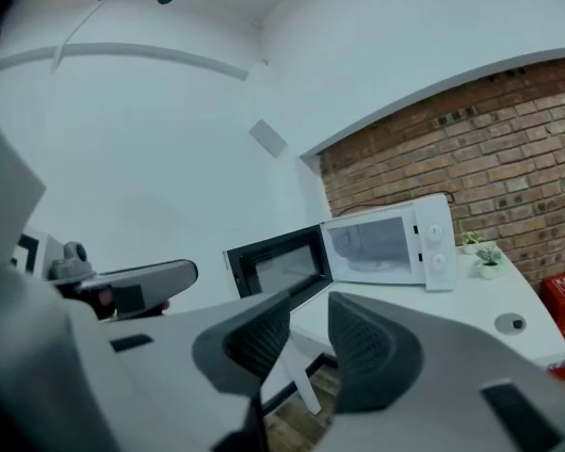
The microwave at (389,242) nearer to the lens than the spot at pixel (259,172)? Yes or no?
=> Yes.
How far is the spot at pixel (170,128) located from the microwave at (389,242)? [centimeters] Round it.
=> 118 centimeters.
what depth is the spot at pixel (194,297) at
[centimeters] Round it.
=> 62 centimeters.
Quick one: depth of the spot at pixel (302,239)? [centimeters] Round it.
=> 55 centimeters.
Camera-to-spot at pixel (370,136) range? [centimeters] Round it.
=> 68 centimeters.
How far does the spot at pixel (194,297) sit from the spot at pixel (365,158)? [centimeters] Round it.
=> 105 centimeters.
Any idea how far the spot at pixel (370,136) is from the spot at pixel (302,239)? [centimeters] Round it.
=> 65 centimeters.
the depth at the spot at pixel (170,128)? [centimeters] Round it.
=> 63 centimeters.
